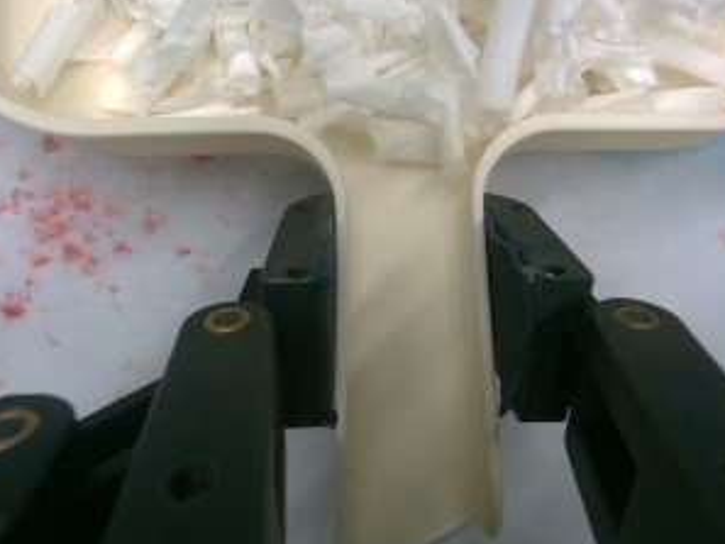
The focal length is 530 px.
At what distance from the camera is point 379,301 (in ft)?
0.311

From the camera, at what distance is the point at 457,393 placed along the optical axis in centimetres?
9.1

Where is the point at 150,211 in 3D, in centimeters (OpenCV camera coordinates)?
(-4.5, -1.3, 11.2)

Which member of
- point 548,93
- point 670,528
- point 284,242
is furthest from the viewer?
point 548,93

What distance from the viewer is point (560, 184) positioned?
11.0 cm

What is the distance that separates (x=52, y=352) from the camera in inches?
4.32

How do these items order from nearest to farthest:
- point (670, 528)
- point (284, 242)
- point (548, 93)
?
point (670, 528)
point (284, 242)
point (548, 93)

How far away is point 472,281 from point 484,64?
0.039 metres

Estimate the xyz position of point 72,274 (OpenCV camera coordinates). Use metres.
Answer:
(-0.060, 0.001, 0.111)

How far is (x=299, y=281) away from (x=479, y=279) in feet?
0.109

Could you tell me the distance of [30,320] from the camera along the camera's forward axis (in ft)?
0.363

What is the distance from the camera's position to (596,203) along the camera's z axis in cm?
11.0

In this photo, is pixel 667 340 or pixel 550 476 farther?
pixel 550 476

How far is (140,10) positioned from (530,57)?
7.5 centimetres

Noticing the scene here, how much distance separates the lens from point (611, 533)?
61 mm

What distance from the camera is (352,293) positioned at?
0.312ft

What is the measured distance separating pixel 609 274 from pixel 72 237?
0.112m

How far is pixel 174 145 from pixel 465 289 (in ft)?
0.184

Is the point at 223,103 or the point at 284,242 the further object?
the point at 223,103

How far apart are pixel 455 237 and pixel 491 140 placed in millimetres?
19

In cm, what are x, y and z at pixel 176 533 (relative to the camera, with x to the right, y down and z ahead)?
(-1.4, 1.9, 4.0)

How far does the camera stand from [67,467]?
49mm
